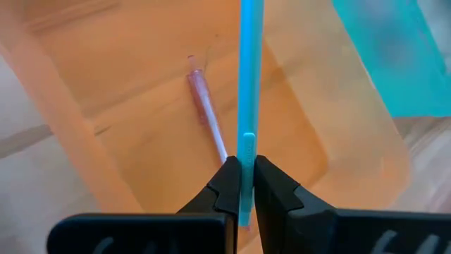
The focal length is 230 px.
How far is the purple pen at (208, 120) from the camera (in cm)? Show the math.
Physical size ≈ 8.6 cm
Edge pixels: (189, 56), (219, 157)
Apparent size = √((219 - 189)² + (157 - 56)²) = 105 px
Distance from the camera = focal length × physical size / apparent size = 230 × 8.6 / 105 = 18.8 cm
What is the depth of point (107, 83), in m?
0.163
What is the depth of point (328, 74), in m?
0.242
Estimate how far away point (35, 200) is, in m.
0.141
